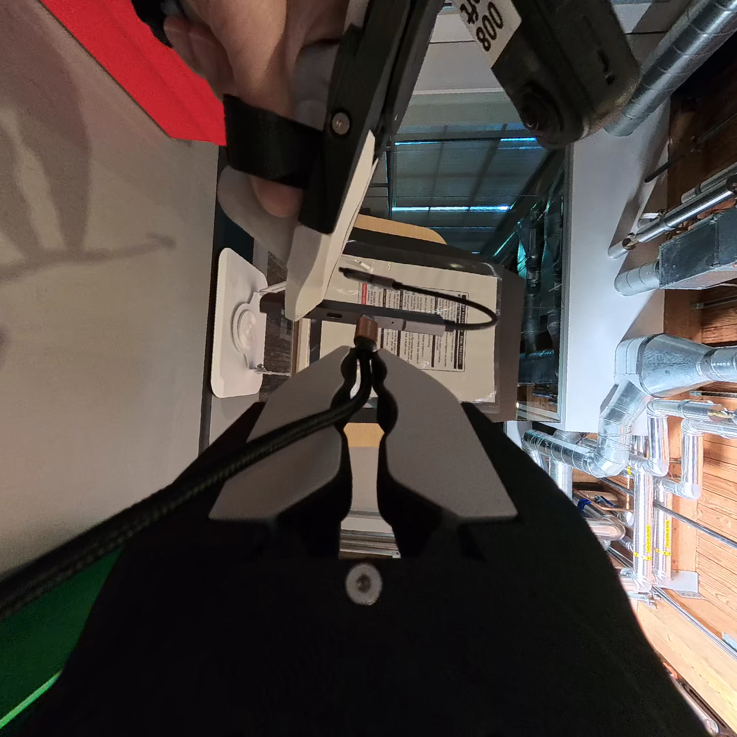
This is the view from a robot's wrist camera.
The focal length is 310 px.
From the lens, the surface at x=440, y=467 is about 75 mm away.
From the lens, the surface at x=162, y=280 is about 344 mm away.
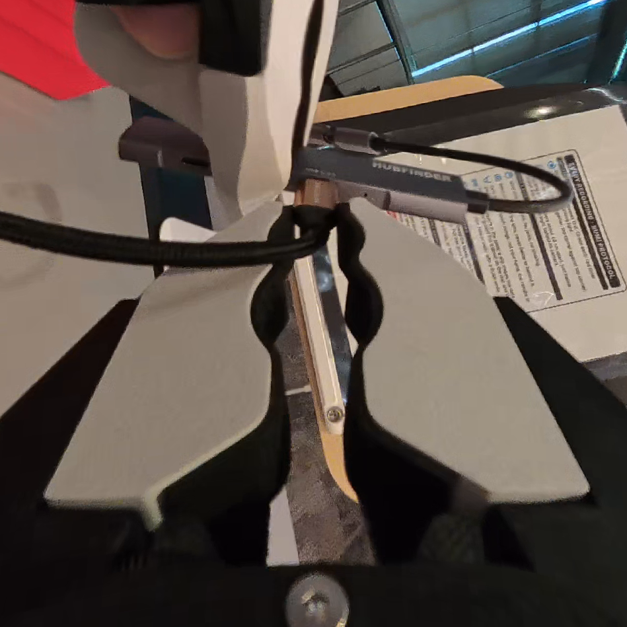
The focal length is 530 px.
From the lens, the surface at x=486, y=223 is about 440 mm away.
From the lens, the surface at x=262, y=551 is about 517 mm away.
